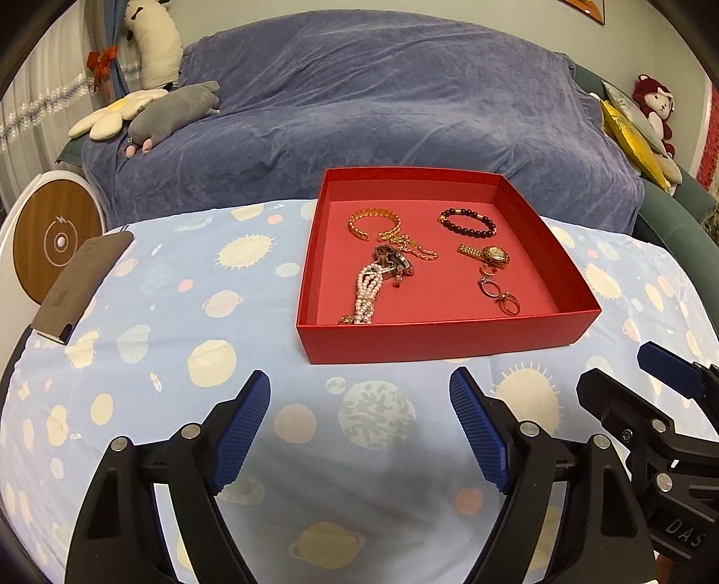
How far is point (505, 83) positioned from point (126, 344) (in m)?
1.431

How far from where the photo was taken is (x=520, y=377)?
7.47 inches

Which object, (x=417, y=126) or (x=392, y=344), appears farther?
(x=417, y=126)

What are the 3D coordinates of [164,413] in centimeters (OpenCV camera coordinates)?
(-15.6, 8.8, 16.6)

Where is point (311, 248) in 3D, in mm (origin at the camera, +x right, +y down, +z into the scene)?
(-41, -43, 220)

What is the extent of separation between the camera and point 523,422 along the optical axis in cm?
7.2

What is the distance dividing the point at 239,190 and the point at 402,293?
70.2 cm

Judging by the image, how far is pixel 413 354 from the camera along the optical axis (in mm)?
193

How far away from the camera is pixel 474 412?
87 mm

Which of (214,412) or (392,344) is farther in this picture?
(392,344)

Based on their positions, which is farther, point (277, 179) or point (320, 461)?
point (277, 179)

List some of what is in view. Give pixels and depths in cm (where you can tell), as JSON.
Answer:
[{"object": "dark beaded bracelet", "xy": [467, 222]}, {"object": "brown flat case", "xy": [81, 287]}, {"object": "flower-shaped cushion", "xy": [114, 114]}, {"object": "shallow red box", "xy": [443, 337], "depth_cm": 17.8}, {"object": "blue-grey throw", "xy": [382, 99], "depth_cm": 80.4}, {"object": "pale blue cloth", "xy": [179, 359], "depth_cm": 19.8}]

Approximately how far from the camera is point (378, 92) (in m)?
0.819

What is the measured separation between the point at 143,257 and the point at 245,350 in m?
0.239

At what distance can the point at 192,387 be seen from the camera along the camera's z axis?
0.184 metres

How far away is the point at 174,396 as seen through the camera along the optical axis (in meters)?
0.176

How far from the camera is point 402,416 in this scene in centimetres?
17.6

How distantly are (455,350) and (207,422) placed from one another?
0.166m
